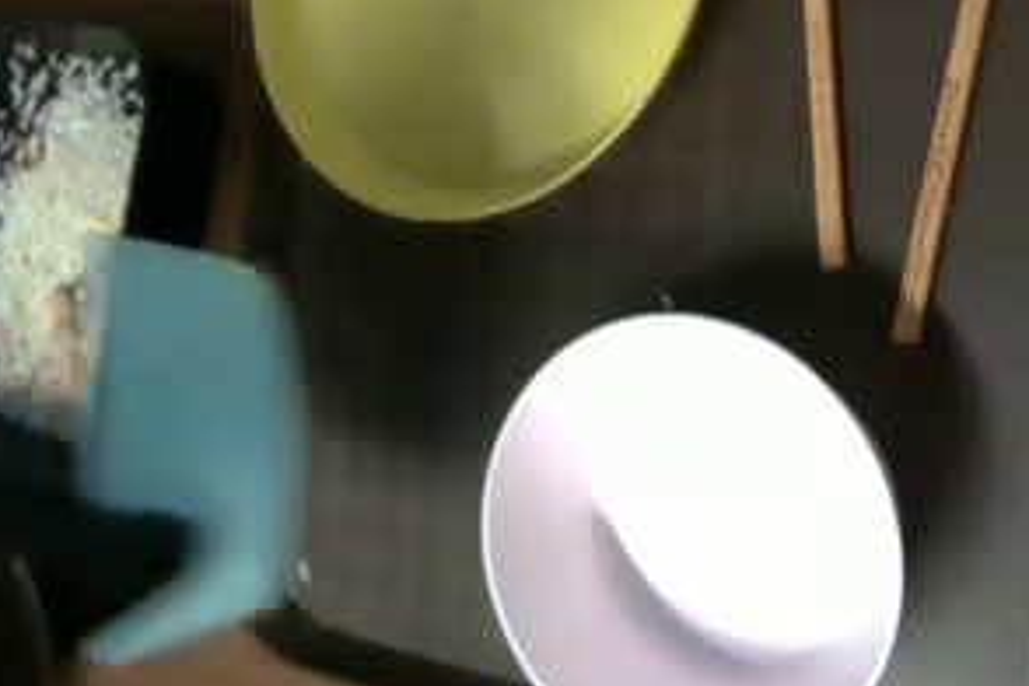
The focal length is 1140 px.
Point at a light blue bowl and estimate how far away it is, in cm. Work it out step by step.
Position in the image: (190, 442)
Endpoints: (192, 253), (192, 638)
Span in the image = 638 - 253 = 385 px
Physical span ≈ 9.8 cm
Depth = focal length × physical span / span in the image = 1140 × 9.8 / 385 = 29.0 cm
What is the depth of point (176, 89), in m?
0.44
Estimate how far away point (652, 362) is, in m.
0.31
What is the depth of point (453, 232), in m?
0.39
